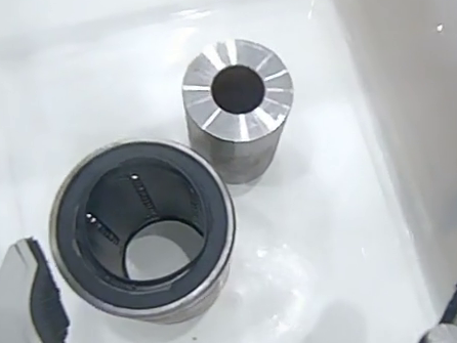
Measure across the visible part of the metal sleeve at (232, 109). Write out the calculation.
True span: about 3.6 cm
Opposite edges: (181, 91), (283, 128)
Span in pixels = sqrt((283 - 181)^2 + (128 - 91)^2) = 109 px
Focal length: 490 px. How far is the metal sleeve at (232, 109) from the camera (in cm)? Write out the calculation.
Depth = focal length * true span / span in pixels = 490 * 3.6 / 109 = 16.2 cm
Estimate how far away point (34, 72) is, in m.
0.214
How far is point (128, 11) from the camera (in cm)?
21.5
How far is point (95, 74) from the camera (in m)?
0.216
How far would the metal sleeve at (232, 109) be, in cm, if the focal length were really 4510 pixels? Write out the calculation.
Depth = focal length * true span / span in pixels = 4510 * 3.6 / 109 = 149.0 cm
